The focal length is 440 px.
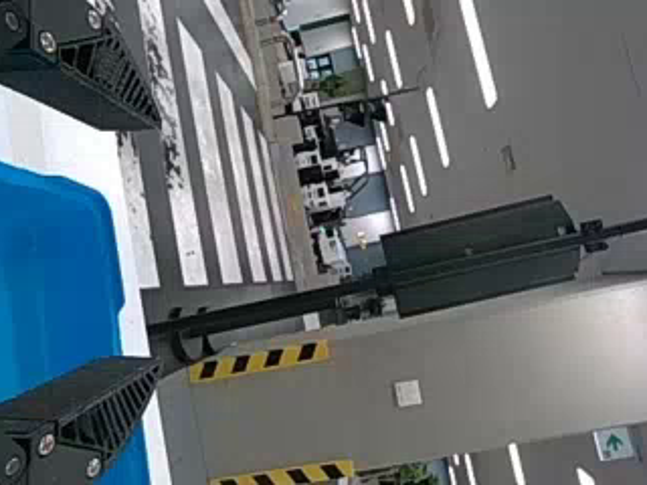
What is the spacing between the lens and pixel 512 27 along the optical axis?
365.8cm

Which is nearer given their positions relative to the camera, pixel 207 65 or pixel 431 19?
pixel 207 65

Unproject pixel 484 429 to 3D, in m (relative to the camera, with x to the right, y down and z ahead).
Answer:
(0.828, 0.965, 2.266)

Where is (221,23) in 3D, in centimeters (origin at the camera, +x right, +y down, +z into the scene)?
(-125.3, -269.5, 533.3)

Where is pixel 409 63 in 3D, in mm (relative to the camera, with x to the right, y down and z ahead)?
(1369, -2860, 6991)

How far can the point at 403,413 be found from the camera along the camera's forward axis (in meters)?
2.31

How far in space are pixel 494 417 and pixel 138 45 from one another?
2.89 m

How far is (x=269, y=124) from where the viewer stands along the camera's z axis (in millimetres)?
6911

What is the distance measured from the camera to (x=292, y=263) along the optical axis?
22.929 ft

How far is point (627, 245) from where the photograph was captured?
2.70 m

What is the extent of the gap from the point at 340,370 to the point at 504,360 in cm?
85.3

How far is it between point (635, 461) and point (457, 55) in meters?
4.36

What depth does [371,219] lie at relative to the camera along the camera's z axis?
26.339 feet

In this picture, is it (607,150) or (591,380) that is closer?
(591,380)

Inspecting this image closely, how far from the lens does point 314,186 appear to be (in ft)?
25.89

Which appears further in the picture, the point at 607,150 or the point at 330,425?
the point at 607,150

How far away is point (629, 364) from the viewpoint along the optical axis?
7.270ft

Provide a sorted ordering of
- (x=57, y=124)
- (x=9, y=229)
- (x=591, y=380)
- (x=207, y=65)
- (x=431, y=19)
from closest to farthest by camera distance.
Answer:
(x=9, y=229), (x=57, y=124), (x=591, y=380), (x=207, y=65), (x=431, y=19)

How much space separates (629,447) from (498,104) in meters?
3.10

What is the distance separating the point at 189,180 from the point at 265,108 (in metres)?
4.12

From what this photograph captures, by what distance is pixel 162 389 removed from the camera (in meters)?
2.12

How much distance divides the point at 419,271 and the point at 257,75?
6.12 meters

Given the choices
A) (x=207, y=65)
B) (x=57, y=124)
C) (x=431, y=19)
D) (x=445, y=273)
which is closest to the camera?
(x=57, y=124)
